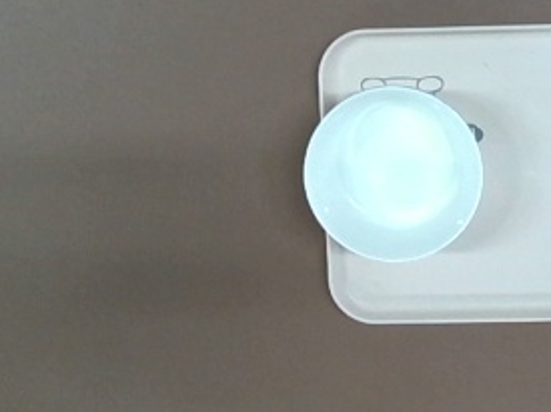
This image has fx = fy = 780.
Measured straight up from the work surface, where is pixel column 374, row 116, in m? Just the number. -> 0.020
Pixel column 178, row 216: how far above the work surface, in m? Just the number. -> 0.000
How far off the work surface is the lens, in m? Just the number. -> 0.561
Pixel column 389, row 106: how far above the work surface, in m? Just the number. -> 0.025
